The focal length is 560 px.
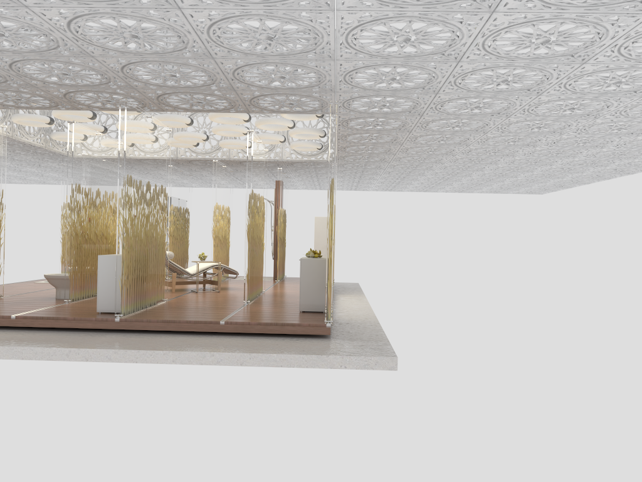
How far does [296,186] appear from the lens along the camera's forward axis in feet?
61.8

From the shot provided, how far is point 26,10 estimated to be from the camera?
453 cm

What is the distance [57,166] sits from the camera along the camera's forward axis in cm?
1479

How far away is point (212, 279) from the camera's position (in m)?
11.7

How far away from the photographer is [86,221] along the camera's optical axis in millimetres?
8380

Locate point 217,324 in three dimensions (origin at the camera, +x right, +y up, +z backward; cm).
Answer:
(-121, -98, -649)

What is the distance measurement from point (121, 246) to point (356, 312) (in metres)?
3.83

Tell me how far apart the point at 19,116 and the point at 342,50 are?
23.6 ft

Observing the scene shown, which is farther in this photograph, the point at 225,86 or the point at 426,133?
the point at 426,133

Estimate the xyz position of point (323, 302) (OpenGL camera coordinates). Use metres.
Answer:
(0.03, -0.82, -7.49)

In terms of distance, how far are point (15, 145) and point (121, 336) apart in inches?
291

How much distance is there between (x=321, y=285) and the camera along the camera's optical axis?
295 inches

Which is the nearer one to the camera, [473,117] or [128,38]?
[128,38]

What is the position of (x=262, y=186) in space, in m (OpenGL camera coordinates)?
(-1.00, 0.93, -9.44)

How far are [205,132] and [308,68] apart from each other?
7566 mm

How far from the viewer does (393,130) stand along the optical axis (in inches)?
356

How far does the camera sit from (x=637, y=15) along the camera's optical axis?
4.35 metres

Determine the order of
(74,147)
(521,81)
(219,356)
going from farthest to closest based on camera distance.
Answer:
1. (74,147)
2. (521,81)
3. (219,356)

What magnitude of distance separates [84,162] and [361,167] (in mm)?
7163

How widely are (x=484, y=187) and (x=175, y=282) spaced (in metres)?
11.5

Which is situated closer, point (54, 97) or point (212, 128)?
point (54, 97)

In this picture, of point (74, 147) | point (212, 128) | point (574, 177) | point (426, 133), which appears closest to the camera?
point (74, 147)

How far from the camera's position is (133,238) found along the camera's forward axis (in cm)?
693
